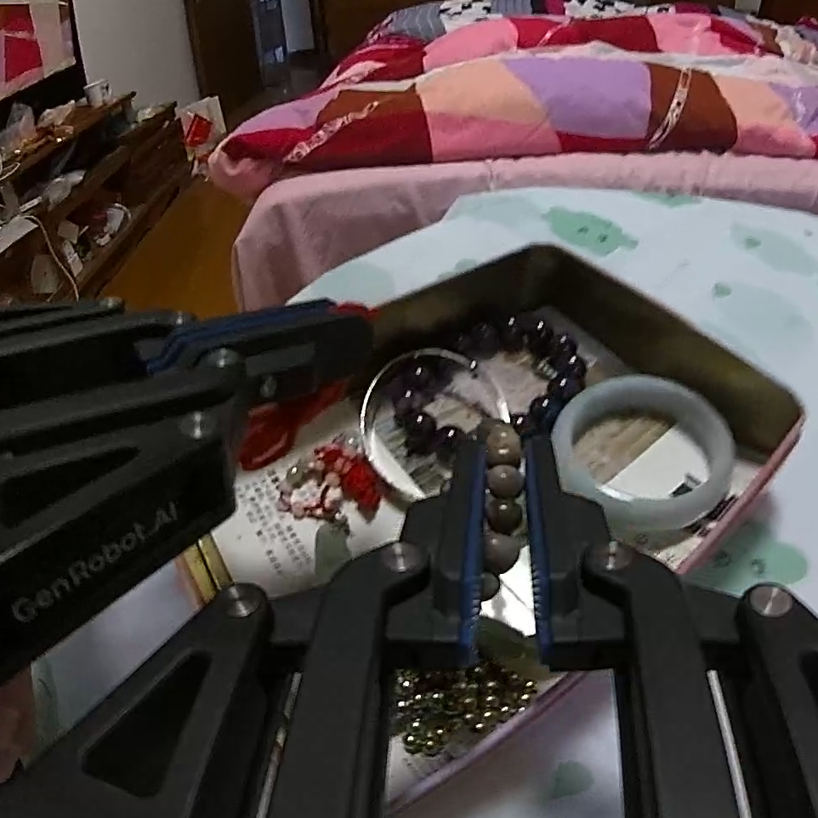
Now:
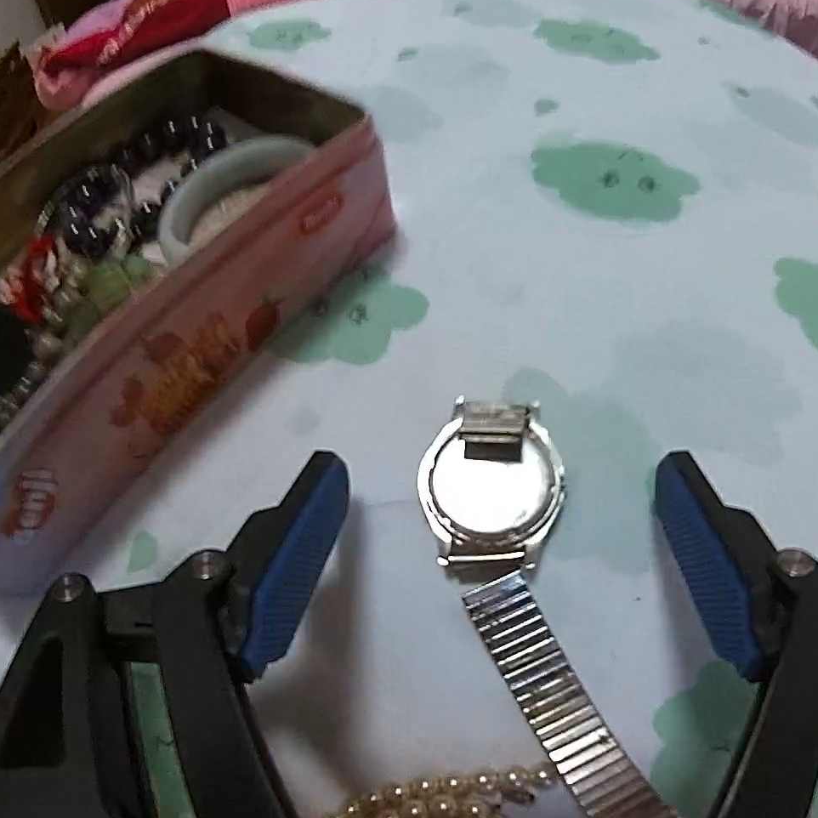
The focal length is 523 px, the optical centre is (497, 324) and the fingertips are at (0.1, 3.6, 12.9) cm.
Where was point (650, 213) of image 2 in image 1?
out of view
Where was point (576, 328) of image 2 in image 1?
out of view
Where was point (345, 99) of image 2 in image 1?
[770, 376]
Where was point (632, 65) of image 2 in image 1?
out of view
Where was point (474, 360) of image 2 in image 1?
out of view
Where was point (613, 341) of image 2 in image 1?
out of view
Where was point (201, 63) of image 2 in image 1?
[553, 263]
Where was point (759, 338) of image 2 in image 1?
out of view
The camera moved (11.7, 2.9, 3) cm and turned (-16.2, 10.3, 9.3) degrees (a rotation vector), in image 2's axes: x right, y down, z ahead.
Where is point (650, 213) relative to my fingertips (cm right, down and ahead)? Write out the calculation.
Match in image 1: out of view, so can't triangulate
Depth ≈ 18.2 cm
Right of the camera ≈ 5.6 cm
Down from the camera ≈ -4.1 cm
Offset = (right, down, depth) − fingertips = (5.6, -4.1, 18.2) − (0.1, 3.6, 12.9) = (5.5, -7.7, 5.3) cm
Between the fingers? no
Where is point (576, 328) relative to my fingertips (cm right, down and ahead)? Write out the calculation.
Match in image 1: out of view, so can't triangulate
Depth ≈ 15.6 cm
Right of the camera = (x − centre x) × depth ÷ focal length = (576 − 497) × 15.6 ÷ 523 = 2.4 cm
Down from the camera = (y − centre y) × depth ÷ focal length = (328 − 324) × 15.6 ÷ 523 = 0.1 cm
Offset = (right, down, depth) − fingertips = (2.4, 0.1, 15.6) − (0.1, 3.6, 12.9) = (2.3, -3.5, 2.7) cm
Between the fingers? no
